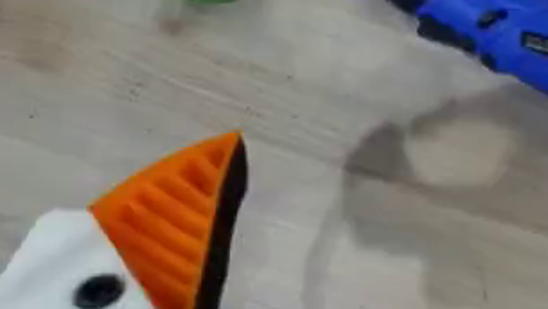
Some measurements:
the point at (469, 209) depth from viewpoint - 0.384m
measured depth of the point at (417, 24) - 0.386m
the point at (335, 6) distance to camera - 0.398m
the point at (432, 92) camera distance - 0.386m
